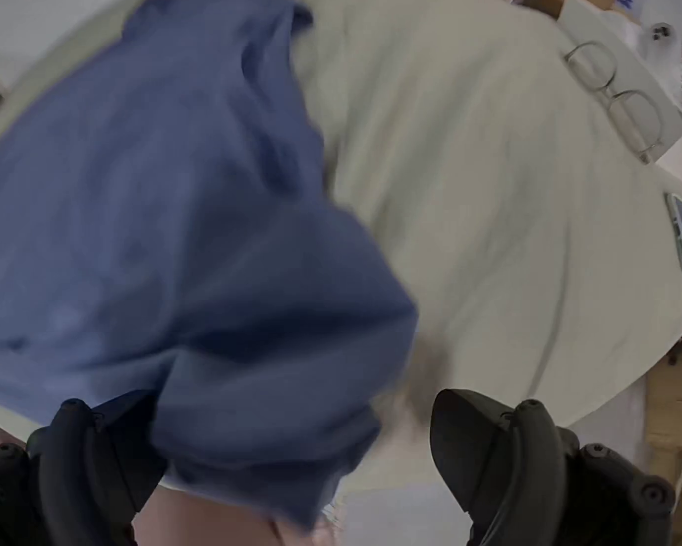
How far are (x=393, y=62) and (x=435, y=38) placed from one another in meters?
0.065

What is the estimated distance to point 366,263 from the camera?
4.10 inches

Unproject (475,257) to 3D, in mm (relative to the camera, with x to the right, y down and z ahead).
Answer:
(62, -7, 122)

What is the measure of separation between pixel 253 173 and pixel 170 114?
75 mm

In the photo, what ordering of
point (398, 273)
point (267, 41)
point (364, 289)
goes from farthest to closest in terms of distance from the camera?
1. point (267, 41)
2. point (398, 273)
3. point (364, 289)

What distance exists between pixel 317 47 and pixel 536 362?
9.70 inches

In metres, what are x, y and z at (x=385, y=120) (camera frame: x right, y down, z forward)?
(0.028, -0.087, 0.146)

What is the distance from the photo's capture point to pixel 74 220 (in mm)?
107

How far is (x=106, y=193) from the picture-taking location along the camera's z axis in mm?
111

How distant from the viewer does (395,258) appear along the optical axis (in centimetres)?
12.3

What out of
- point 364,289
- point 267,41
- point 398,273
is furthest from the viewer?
point 267,41

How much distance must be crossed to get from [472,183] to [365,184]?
5.7 cm

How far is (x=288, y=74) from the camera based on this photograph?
13.7cm

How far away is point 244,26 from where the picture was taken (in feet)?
0.462

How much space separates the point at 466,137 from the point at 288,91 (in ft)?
0.341

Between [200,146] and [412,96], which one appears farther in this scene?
[412,96]

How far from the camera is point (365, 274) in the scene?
10.2cm

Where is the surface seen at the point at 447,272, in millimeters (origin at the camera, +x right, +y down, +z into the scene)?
(48, 0, 120)

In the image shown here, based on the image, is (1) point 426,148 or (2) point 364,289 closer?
(2) point 364,289

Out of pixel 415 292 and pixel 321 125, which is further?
pixel 321 125

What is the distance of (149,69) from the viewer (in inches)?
5.06

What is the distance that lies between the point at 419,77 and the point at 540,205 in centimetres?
11.3

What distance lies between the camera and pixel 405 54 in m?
0.167
